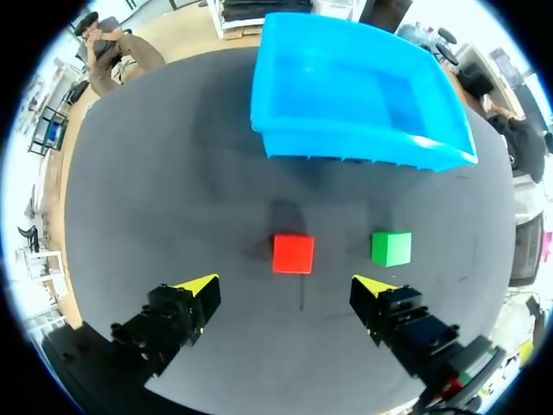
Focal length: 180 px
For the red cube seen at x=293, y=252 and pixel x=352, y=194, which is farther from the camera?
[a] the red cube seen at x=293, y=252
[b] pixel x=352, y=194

[b] pixel x=352, y=194

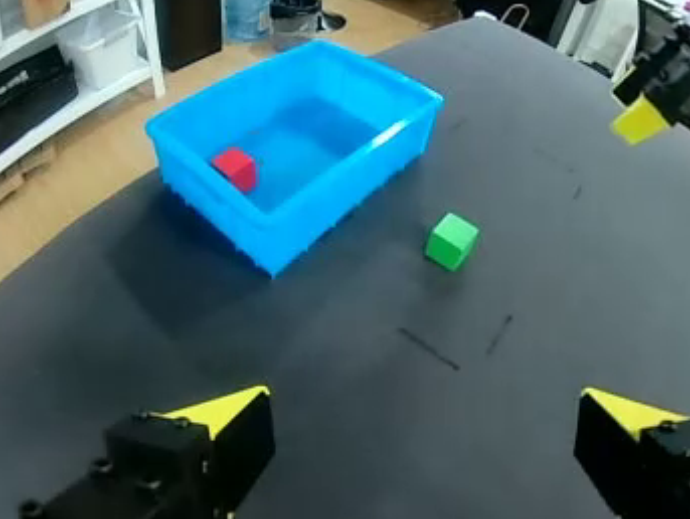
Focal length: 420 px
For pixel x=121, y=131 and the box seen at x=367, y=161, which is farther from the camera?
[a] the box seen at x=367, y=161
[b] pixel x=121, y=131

[b] pixel x=121, y=131

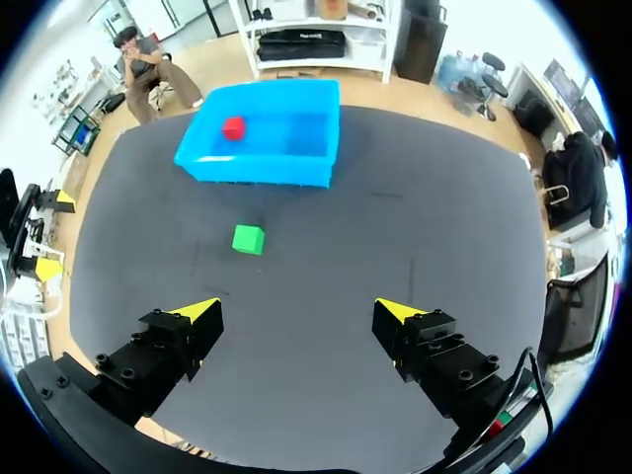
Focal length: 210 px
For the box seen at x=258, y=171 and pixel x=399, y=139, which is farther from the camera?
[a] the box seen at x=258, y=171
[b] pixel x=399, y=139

[b] pixel x=399, y=139

